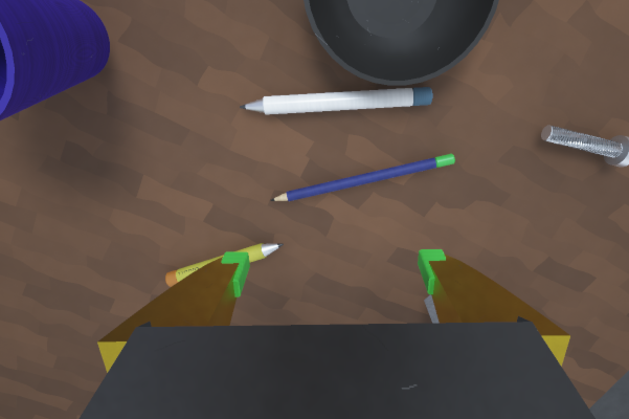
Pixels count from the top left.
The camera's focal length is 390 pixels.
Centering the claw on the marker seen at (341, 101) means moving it 0.6 cm to the right and 5.0 cm up.
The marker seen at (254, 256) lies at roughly 30.8 cm from the camera.
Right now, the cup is 17.3 cm from the gripper tips.
